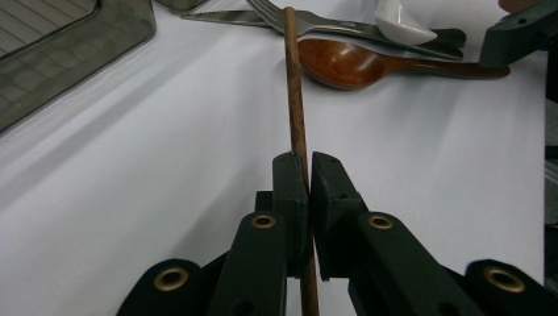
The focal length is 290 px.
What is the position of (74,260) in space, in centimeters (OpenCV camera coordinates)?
(-8.1, 4.1, 11.3)

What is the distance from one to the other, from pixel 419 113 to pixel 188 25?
166 millimetres

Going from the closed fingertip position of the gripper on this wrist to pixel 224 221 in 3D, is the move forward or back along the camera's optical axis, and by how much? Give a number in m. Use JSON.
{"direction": "forward", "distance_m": 0.019}

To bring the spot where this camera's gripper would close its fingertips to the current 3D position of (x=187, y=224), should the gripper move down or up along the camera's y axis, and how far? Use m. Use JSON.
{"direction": "down", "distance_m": 0.024}

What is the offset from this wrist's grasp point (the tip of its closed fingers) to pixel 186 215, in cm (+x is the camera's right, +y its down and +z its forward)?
(-5.2, 2.0, 1.7)

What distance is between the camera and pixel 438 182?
16.5 centimetres

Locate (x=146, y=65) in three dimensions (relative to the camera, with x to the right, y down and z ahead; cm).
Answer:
(-7.7, -5.4, 16.7)

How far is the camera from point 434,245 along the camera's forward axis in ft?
0.475

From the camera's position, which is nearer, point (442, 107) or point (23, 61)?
point (23, 61)

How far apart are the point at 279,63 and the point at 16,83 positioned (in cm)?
13.6

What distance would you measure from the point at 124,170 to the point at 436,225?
0.527 feet

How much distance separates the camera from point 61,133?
0.137m

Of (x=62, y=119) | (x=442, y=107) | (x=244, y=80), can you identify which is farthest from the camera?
(x=442, y=107)

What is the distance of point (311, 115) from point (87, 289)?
5.36 inches

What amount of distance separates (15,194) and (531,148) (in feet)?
0.971

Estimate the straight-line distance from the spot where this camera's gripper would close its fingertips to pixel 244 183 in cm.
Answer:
4.1

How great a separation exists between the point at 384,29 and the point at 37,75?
0.641 ft

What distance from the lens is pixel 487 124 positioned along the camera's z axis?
0.198 metres

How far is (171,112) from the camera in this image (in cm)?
15.5

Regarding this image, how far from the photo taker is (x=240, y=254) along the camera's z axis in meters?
0.058

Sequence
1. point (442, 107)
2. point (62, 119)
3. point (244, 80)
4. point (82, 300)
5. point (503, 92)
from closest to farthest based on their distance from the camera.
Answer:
point (82, 300) < point (62, 119) < point (244, 80) < point (442, 107) < point (503, 92)

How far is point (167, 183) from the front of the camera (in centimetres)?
13.5

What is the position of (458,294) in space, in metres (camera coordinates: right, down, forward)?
(0.031, 0.023, 0.048)

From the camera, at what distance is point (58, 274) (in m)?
0.110

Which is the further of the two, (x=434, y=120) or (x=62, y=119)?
(x=434, y=120)

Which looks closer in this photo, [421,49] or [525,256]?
[525,256]

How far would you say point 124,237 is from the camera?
0.120 metres
